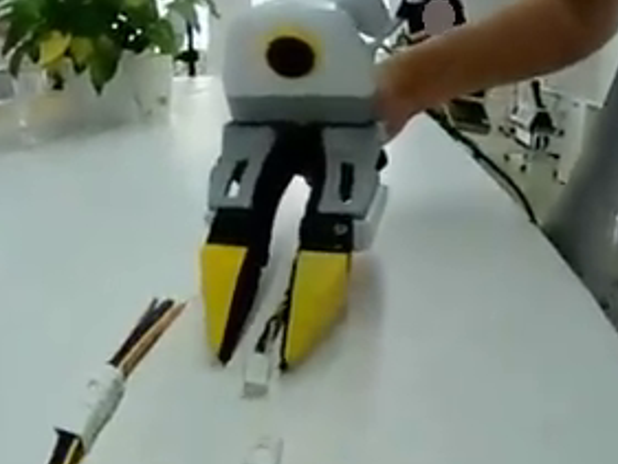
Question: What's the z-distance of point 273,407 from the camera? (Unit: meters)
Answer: It's about 0.156 m away.

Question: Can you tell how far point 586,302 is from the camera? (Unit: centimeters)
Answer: Its depth is about 23.1 cm.

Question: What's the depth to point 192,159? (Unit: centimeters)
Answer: Looks like 49.4 cm.

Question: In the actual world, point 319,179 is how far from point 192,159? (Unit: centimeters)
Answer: Somewhere around 29.9 cm.

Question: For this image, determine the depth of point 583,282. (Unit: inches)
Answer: 10.5 in.

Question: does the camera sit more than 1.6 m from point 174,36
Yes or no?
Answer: no

